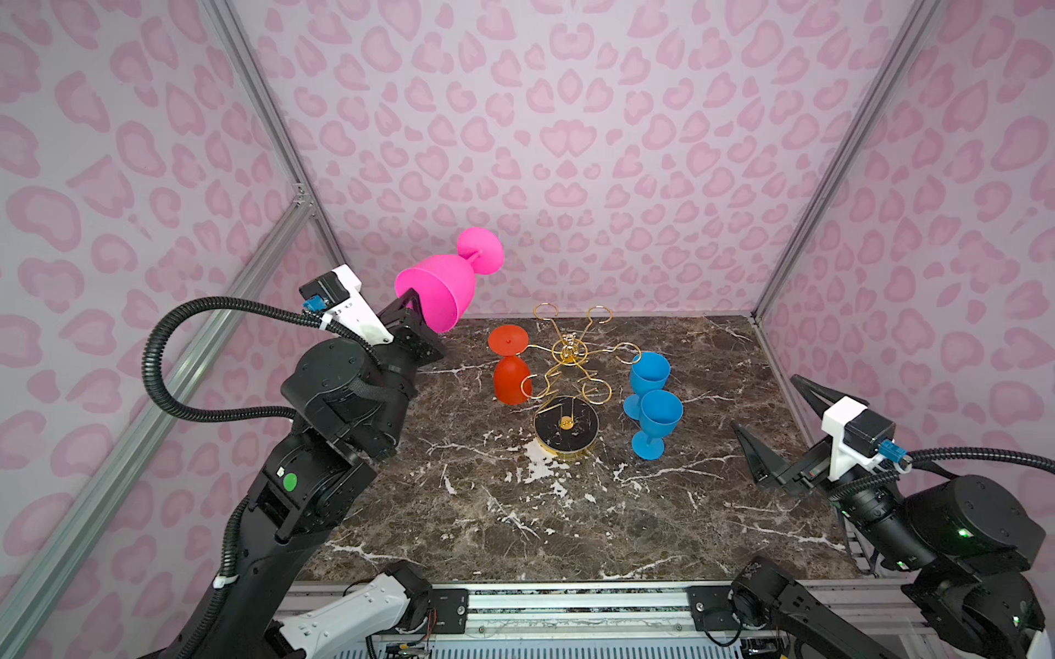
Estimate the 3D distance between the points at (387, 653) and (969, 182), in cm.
126.0
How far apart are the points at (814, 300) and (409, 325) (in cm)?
103.3
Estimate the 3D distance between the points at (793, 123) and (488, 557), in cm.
108.8
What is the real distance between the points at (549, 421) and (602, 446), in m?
0.14
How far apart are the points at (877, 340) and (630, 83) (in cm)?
72.6
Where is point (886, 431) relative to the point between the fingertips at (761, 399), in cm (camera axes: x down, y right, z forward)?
1.1, 3.4, -14.2
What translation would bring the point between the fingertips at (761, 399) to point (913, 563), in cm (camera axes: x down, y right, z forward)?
14.4, 8.7, -10.9
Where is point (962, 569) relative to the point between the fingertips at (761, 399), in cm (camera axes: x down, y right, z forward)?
13.5, 10.5, -13.8
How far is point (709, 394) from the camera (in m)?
1.05
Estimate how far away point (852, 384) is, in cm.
92.2
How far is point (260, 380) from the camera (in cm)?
83.2
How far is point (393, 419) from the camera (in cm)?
40.5
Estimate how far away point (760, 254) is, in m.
1.11
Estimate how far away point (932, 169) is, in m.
0.72
